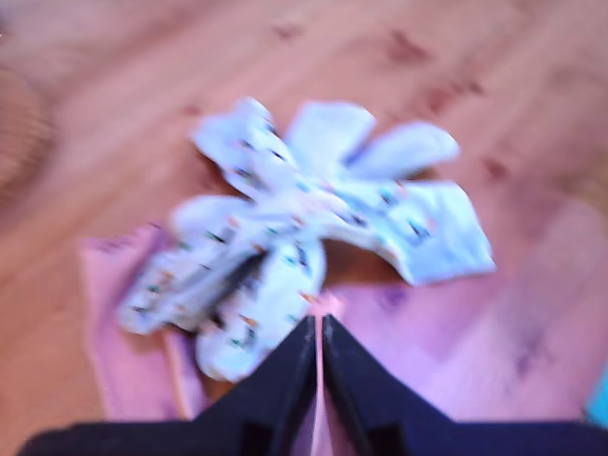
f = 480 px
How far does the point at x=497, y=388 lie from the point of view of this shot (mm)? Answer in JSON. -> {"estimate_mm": 320}
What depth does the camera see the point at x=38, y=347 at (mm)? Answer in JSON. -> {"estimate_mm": 335}
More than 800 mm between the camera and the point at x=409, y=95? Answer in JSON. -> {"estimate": false}
